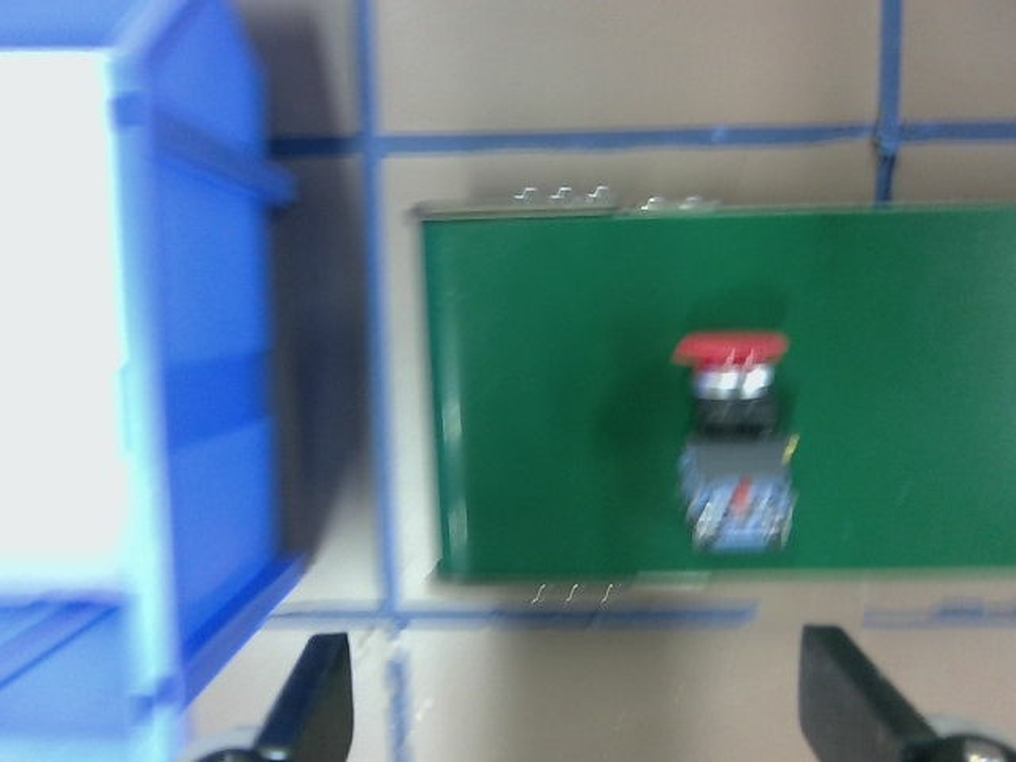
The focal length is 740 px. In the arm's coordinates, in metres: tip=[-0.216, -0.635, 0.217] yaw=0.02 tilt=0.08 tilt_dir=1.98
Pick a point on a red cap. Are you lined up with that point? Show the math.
Red cap: pixel (700, 350)
Where the gripper would land: (556, 512)
Gap right in the image ≈ 0.058 m
Gap up in the image ≈ 0.065 m
Image right, in the arm's axes = (cos(yaw), sin(yaw)) = (cos(0.02), sin(0.02)) = (1.000, 0.020)
Image up, in the arm's axes = (-sin(yaw), cos(yaw)) = (-0.020, 1.000)
Move = gap right × image right + gap up × image up = 0.058 × (1.000, 0.020) + 0.065 × (-0.020, 1.000) = (0.057, 0.066) m
Goal = tip + move = (-0.216, -0.635) + (0.057, 0.066) = (-0.159, -0.569) m
Distance to move = √(0.057² + 0.066²) = 0.087 m
Lined up (within 0.02 m)? 0.087 ≥ 0.02, so no
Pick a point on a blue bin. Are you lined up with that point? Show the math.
Blue bin: pixel (143, 562)
Where the gripper would land: (556, 512)
Gap right in the image ≈ -0.134 m
Gap up in the image ≈ 0.000 m
Image right, in the arm's axes = (cos(yaw), sin(yaw)) = (cos(0.02), sin(0.02)) = (1.000, 0.020)
Image up, in the arm's axes = (-sin(yaw), cos(yaw)) = (-0.020, 1.000)
Move = gap right × image right + gap up × image up = -0.134 × (1.000, 0.020) + 0.000 × (-0.020, 1.000) = (-0.134, -0.003) m
Goal = tip + move = (-0.216, -0.635) + (-0.134, -0.003) = (-0.350, -0.638) m
Distance to move = √((-0.134)² + (-0.003)²) = 0.134 m
Lined up (within 0.02 m)? 0.134 ≥ 0.02, so no
